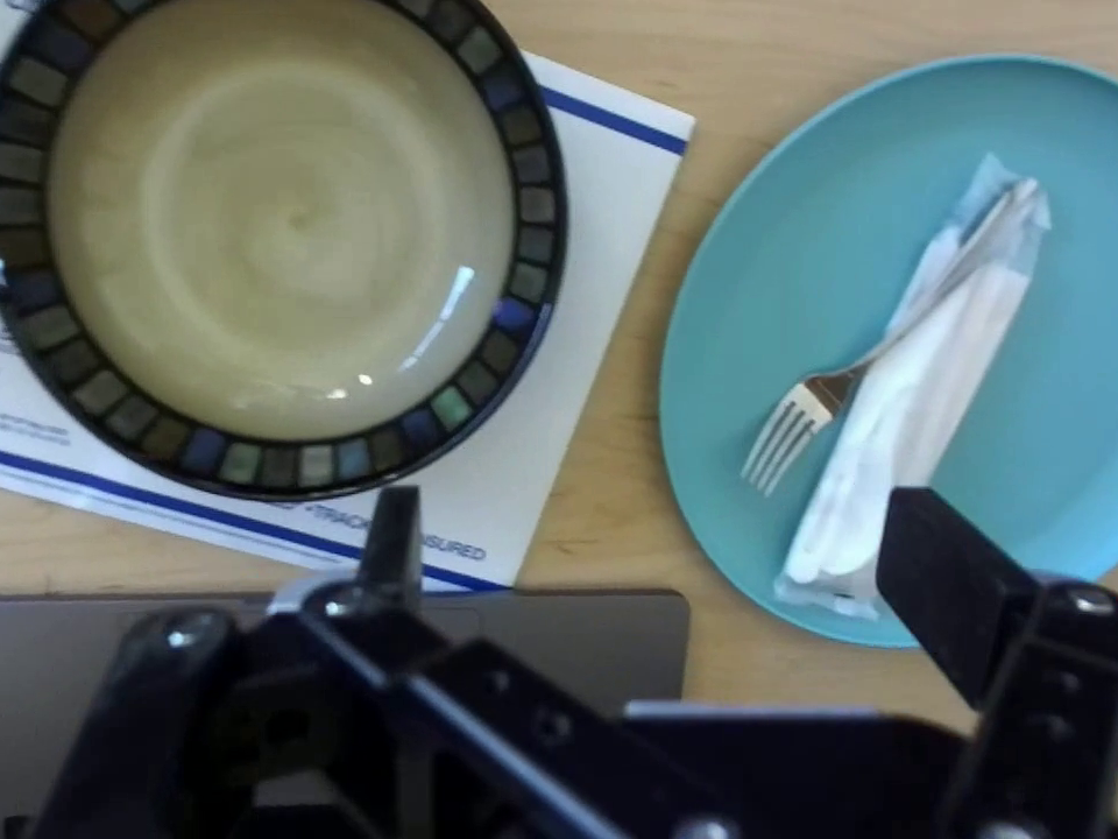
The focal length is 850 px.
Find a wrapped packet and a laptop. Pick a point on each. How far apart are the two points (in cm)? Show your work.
Wrapped packet: at (890, 453), depth ≈ 37.1 cm
Laptop: at (28, 688), depth ≈ 38.4 cm
Gap in the image plane ≈ 39.5 cm
Depth gap = 38.4 - 37.1 = 1.3 cm
Straight-line distance = sqrt(gap in the image plane^2 + depth gap^2) = sqrt(39.5^2 + 1.3^2) = 39.5 cm
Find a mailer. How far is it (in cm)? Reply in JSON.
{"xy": [483, 496], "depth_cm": 38.7}
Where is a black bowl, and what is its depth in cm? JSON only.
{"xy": [296, 232], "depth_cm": 34.0}
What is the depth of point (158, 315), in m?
0.334
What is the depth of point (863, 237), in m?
0.370
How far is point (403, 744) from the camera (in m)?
0.096
